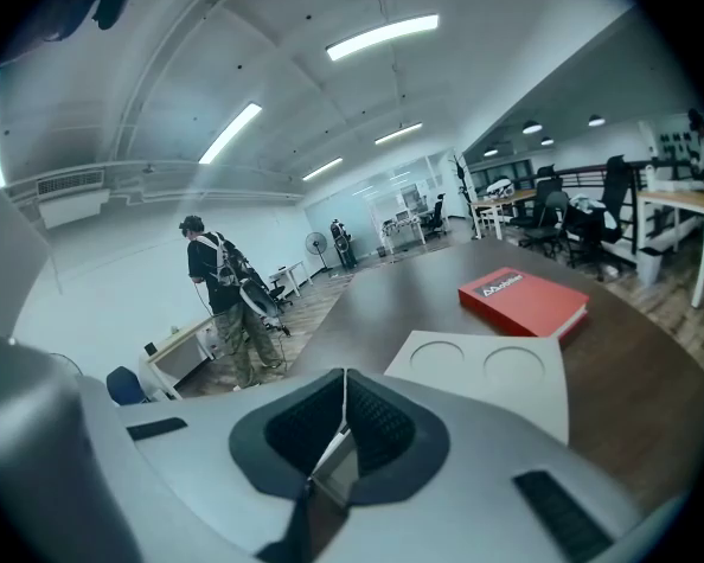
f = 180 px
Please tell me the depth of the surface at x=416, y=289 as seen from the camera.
59.3 cm

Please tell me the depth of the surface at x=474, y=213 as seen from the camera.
283.1 cm

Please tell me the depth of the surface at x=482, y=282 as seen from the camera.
39.0 cm

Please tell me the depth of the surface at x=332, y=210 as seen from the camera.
533.7 cm

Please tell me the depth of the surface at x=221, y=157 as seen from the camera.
273.0 cm

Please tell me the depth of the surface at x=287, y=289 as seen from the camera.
446.6 cm

